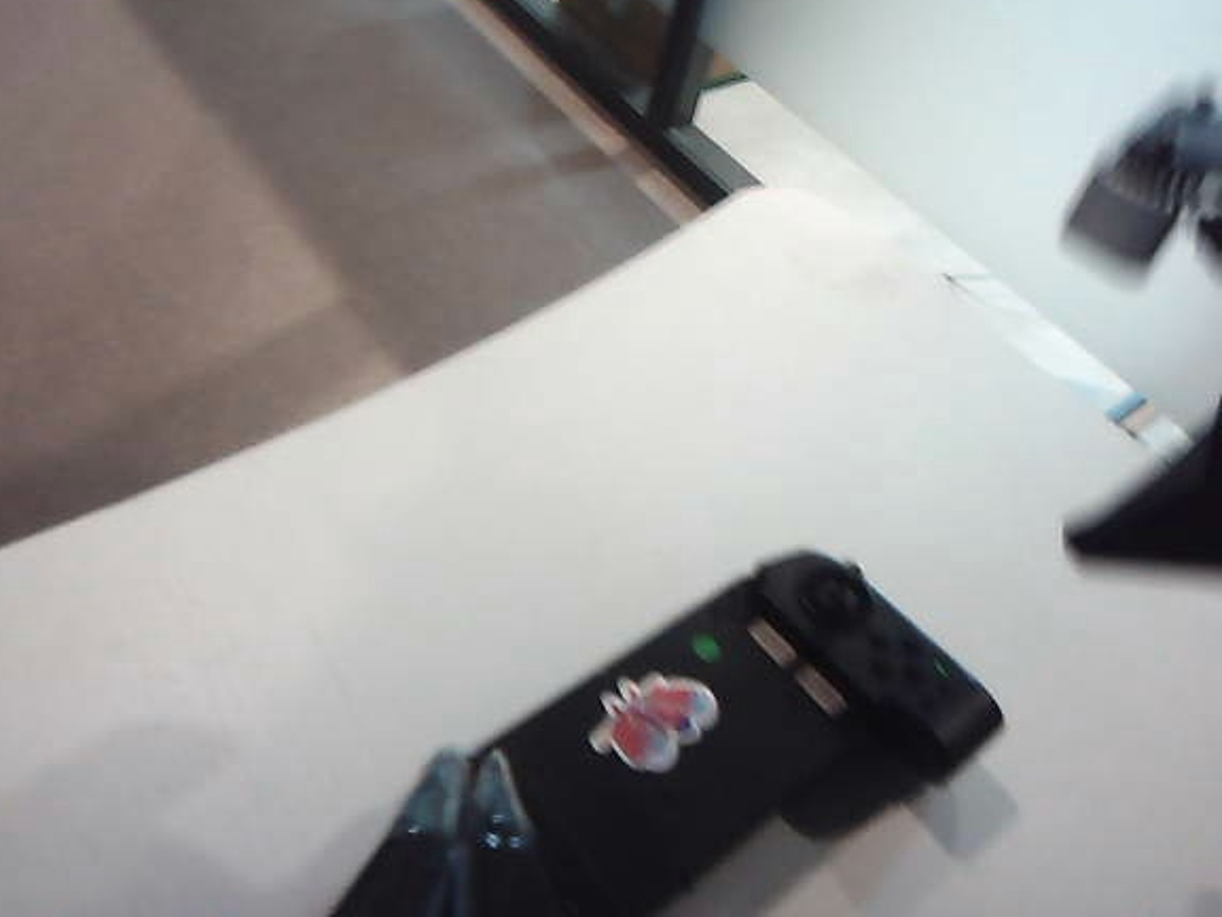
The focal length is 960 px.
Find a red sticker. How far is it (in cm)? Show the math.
Location: (651, 718)
Edge pixels: (605, 705), (699, 736)
Size in the image = √((699 − 605)² + (736 − 705)²) = 99 px
Physical size ≈ 3.6 cm
Depth = focal length × physical size ÷ size in the image = 960 × 3.6 ÷ 99 = 34.9 cm
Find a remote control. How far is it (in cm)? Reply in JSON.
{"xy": [714, 746], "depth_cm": 34.9}
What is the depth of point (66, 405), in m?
1.14
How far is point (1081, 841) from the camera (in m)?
0.38
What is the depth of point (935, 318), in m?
0.57
